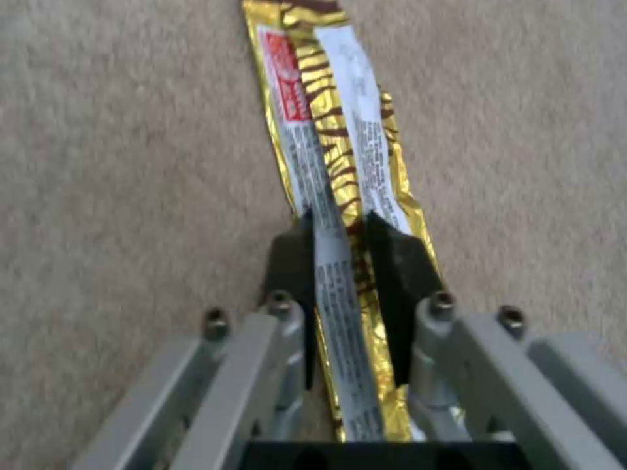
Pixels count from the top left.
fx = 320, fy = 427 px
From the camera's point of view, which is nearer: the spot at (291,18) or the spot at (419,344)?
A: the spot at (419,344) B: the spot at (291,18)
=> A
distance camera the spot at (170,287)
A: 0.052m B: 0.028m C: 0.097m
=> C
I wonder if the spot at (456,93) is further away from the camera than the spot at (445,375).
A: No B: Yes
=> B
Please tell me the depth of the spot at (298,51) as seen from the camera.
A: 0.213m B: 0.077m C: 0.354m D: 0.128m
=> D
How far into the scene is the spot at (253,340), counting from the camera?
A: 0.117m B: 0.071m C: 0.194m D: 0.320m
=> B
Measure the spot at (291,18) to the spot at (253,340), straight line.
A: 0.103m B: 0.072m
=> A
What distance separates the spot at (170,287) from the spot at (445,375)?
A: 0.019m B: 0.009m C: 0.040m D: 0.081m
=> D
